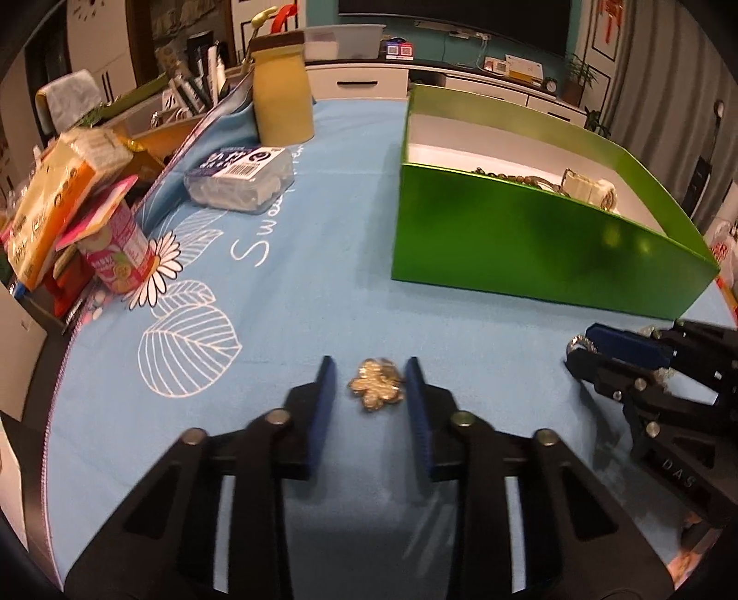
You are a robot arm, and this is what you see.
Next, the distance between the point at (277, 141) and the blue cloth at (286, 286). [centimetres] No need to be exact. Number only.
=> 22
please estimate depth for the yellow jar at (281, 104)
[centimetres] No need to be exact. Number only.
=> 25
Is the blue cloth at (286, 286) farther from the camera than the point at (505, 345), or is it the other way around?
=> blue cloth at (286, 286)
